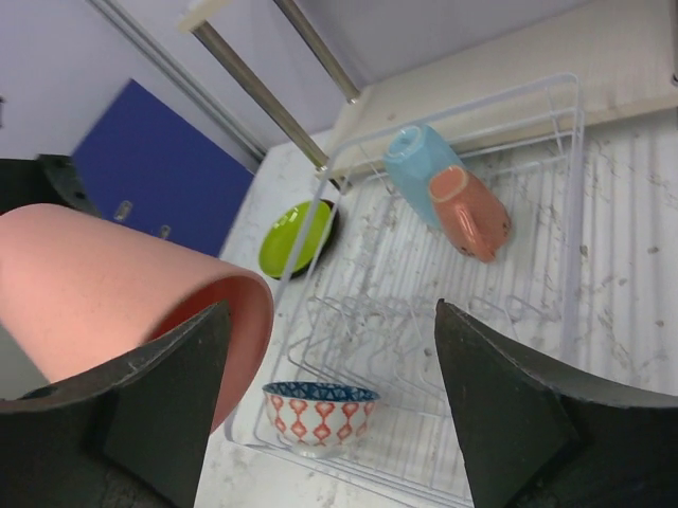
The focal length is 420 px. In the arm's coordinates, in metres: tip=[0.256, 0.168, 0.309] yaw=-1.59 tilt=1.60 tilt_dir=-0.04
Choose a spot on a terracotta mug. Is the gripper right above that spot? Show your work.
Terracotta mug: pixel (474, 217)
Spot straight below the gripper: (553, 483)
Offset right in the picture ≈ 0.023 m (as if seen from straight overhead; perspective puts the point's pixel left of the landing spot)
Offset up in the picture ≈ 0.217 m
Picture right, in the arm's axes = (cos(yaw), sin(yaw)) = (cos(-1.59), sin(-1.59)) = (-0.019, -1.000)
Picture up, in the arm's axes = (-sin(yaw), cos(yaw)) = (1.000, -0.019)
Move = offset right × picture right + offset up × picture up = 0.023 × (-0.019, -1.000) + 0.217 × (1.000, -0.019) = (0.217, -0.027) m
New position = tip + move = (0.256, 0.168) + (0.217, -0.027) = (0.473, 0.141) m
Distance to move = √(0.217² + (-0.027)²) = 0.219 m
Lined up (within 0.02 m)? 0.219 ≥ 0.02, so no
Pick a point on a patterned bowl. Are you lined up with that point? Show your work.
Patterned bowl: pixel (321, 417)
Spot straight below the gripper: (553, 483)
Offset right in the picture ≈ -0.145 m
Offset up in the picture ≈ 0.052 m
Picture right, in the arm's axes = (cos(yaw), sin(yaw)) = (cos(-1.59), sin(-1.59)) = (-0.019, -1.000)
Picture up, in the arm's axes = (-sin(yaw), cos(yaw)) = (1.000, -0.019)
Move = offset right × picture right + offset up × picture up = -0.145 × (-0.019, -1.000) + 0.052 × (1.000, -0.019) = (0.055, 0.144) m
New position = tip + move = (0.256, 0.168) + (0.055, 0.144) = (0.311, 0.312) m
Distance to move = √(0.055² + 0.144²) = 0.154 m
Lined up (within 0.02 m)? 0.154 ≥ 0.02, so no
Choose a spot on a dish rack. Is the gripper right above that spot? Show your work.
Dish rack: pixel (358, 325)
Spot straight below the gripper: (553, 483)
Offset right in the picture ≈ -0.170 m
Offset up in the picture ≈ 0.210 m
Picture right, in the arm's axes = (cos(yaw), sin(yaw)) = (cos(-1.59), sin(-1.59)) = (-0.019, -1.000)
Picture up, in the arm's axes = (-sin(yaw), cos(yaw)) = (1.000, -0.019)
Move = offset right × picture right + offset up × picture up = -0.170 × (-0.019, -1.000) + 0.210 × (1.000, -0.019) = (0.213, 0.166) m
New position = tip + move = (0.256, 0.168) + (0.213, 0.166) = (0.469, 0.334) m
Distance to move = √(0.213² + 0.166²) = 0.270 m
Lined up (within 0.02 m)? 0.270 ≥ 0.02, so no
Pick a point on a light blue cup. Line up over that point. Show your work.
Light blue cup: pixel (417, 153)
Spot straight below the gripper: (553, 483)
Offset right in the picture ≈ -0.004 m
Offset up in the picture ≈ 0.296 m
Picture right, in the arm's axes = (cos(yaw), sin(yaw)) = (cos(-1.59), sin(-1.59)) = (-0.019, -1.000)
Picture up, in the arm's axes = (-sin(yaw), cos(yaw)) = (1.000, -0.019)
Move = offset right × picture right + offset up × picture up = -0.004 × (-0.019, -1.000) + 0.296 × (1.000, -0.019) = (0.296, -0.002) m
New position = tip + move = (0.256, 0.168) + (0.296, -0.002) = (0.552, 0.166) m
Distance to move = √(0.296² + (-0.002)²) = 0.296 m
Lined up before the move (within 0.02 m)? 0.296 ≥ 0.02, so no
